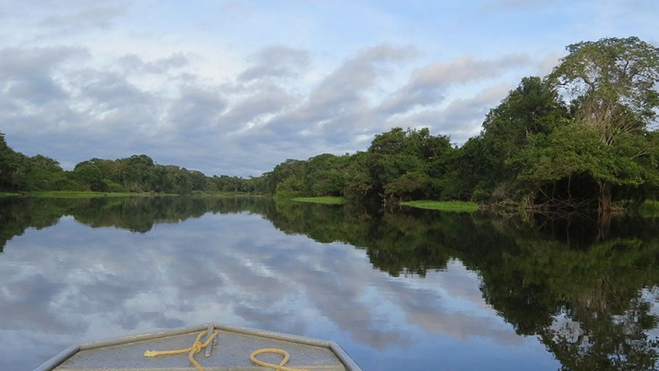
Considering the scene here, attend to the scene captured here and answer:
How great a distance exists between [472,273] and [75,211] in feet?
92.5

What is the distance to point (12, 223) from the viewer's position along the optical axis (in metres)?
21.5

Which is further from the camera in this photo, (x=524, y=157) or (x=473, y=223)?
(x=524, y=157)

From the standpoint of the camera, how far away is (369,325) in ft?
21.6

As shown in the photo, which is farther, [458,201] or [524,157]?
[458,201]

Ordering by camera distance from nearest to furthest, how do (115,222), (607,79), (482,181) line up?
(115,222) < (607,79) < (482,181)

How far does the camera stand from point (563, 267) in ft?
36.2

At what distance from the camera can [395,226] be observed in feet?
75.9

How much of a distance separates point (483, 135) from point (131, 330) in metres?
38.5

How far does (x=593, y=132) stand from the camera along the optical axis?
94.3ft

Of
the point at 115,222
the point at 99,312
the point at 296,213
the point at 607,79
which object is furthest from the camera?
the point at 296,213

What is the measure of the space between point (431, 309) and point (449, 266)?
14.0 ft

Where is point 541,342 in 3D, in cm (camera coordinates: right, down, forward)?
(241, 178, 580)

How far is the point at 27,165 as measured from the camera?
6778 centimetres

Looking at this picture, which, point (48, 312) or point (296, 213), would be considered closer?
point (48, 312)

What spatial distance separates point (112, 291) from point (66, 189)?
77.2 m

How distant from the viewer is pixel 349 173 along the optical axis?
63741 millimetres

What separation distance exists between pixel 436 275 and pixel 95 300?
6060mm

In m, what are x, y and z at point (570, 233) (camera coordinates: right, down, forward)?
(8.91, 1.78, 18.93)

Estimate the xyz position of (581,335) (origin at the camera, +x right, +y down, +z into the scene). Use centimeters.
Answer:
(298, 178, 600)

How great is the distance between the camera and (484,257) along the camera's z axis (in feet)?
41.6

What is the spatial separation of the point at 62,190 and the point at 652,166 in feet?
242

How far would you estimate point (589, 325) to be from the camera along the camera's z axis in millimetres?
6438
